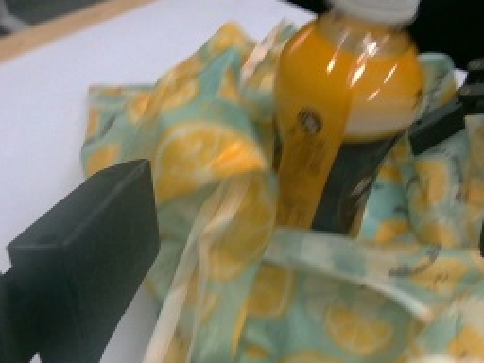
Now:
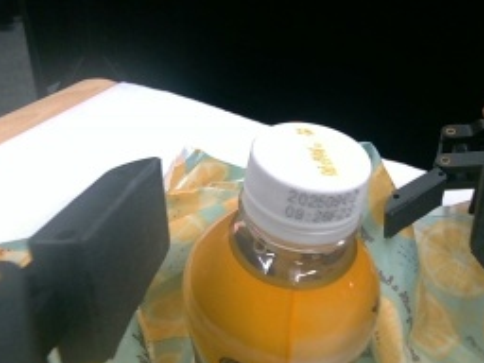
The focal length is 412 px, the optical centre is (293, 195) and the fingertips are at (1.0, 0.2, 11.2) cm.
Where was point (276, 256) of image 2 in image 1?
[351, 30]
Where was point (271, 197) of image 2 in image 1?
out of view
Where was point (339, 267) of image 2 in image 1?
[396, 50]
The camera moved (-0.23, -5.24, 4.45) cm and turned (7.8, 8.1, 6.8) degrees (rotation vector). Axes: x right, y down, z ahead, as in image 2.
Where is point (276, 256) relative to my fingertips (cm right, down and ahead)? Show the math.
Same point in image 1: (351, 30)
Lens distortion: small
With the camera's turn undone = (351, 30) rotated by (-7.8, -8.1, -6.8) degrees = (276, 91)
Shift in y = 91 - 256 = -165 px
Pixels from centre = 91 - 195 = -104 px
Depth = (focal length × move down - pixels from centre × move ahead) / shift = (412 × (-5.24) - (-104) × 4.45) / (-165) = (-2158.88 - (-462.8)) / (-165) = -1696.08 / (-165) = 10.3 cm
Right of the camera = (x - centre x) × depth / focal length = (276 - 293) × 10.3 / 412 = -0.4 cm
Down from the camera = (y - centre y) × depth / focal length = (256 - 195) × 10.3 / 412 = 1.5 cm
Offset = (right, down, depth) - fingertips = (-0.4, 1.5, 10.3) - (1.0, 0.2, 11.2) = (-1.4, 1.3, -0.9) cm
Between the fingers? maybe
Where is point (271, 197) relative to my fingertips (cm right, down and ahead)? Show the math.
Same point in image 1: out of view, so can't triangulate
Depth by eye ≈ 9.4 cm
Right of the camera = (x - centre x) × depth / focal length = (271 - 293) × 9.4 / 412 = -0.5 cm
Down from the camera = (y - centre y) × depth / focal length = (197 - 195) × 9.4 / 412 = 0.0 cm
Offset = (right, down, depth) - fingertips = (-0.5, 0.0, 9.4) - (1.0, 0.2, 11.2) = (-1.5, -0.2, -1.8) cm
Between the fingers? yes
